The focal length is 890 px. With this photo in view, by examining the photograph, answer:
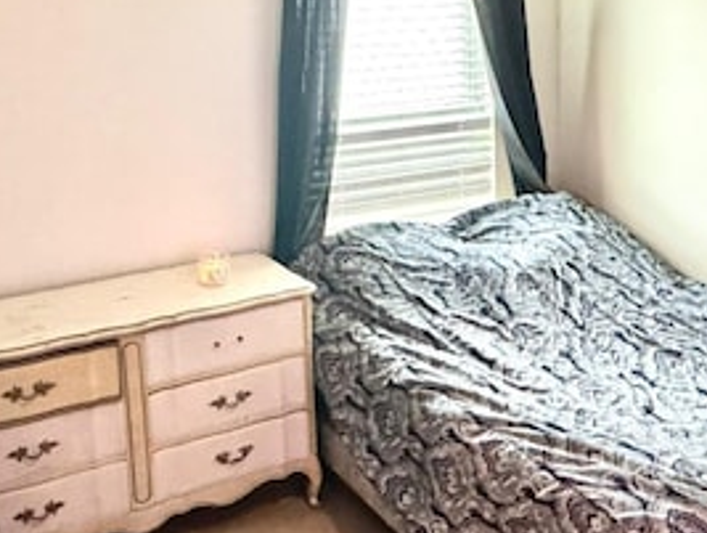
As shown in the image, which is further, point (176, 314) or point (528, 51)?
point (528, 51)

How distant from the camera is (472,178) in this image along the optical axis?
375cm

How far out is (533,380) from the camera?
2.59 m

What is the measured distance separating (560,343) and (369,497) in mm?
756

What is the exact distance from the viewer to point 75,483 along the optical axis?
2.65m

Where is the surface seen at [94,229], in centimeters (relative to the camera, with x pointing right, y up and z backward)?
(-87, 13, -296)

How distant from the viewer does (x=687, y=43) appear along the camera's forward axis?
126 inches

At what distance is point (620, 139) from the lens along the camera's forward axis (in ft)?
11.8

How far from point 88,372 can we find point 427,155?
165 centimetres

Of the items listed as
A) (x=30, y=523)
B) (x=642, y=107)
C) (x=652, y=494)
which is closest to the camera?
(x=652, y=494)

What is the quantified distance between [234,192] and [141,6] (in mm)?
736

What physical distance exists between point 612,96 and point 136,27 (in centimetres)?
191

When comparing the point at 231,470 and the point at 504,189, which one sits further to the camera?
the point at 504,189

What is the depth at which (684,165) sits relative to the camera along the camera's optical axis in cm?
333

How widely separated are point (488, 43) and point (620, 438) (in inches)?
71.3

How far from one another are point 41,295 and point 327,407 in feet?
3.26

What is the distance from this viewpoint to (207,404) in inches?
111

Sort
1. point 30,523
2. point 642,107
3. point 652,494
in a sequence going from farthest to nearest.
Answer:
point 642,107 → point 30,523 → point 652,494

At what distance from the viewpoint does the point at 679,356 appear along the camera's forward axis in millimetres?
2724

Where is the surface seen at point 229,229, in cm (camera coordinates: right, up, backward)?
(-45, 14, -322)

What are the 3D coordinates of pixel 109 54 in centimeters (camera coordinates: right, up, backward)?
(-81, 70, -285)

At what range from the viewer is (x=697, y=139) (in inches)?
128

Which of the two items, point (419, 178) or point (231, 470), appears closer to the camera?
point (231, 470)
